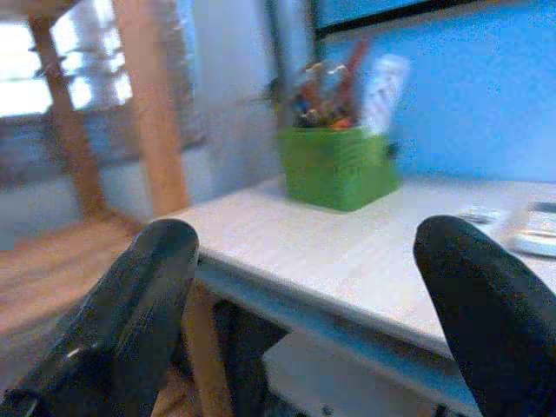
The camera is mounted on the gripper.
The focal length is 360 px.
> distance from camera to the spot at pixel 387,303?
314 millimetres
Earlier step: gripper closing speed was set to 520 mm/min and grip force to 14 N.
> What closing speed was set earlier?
The gripper closing speed was set to 520 mm/min.
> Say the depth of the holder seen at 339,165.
499 millimetres
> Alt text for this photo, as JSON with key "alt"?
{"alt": "Blurry view between two dark gripper fingers of a pale tabletop with a green container full of assorted items."}
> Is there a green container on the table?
Yes, a green container sits on the table.
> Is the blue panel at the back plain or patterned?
The blue panel looks plain, with no clear pattern.
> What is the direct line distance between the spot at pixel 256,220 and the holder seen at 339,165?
159 millimetres
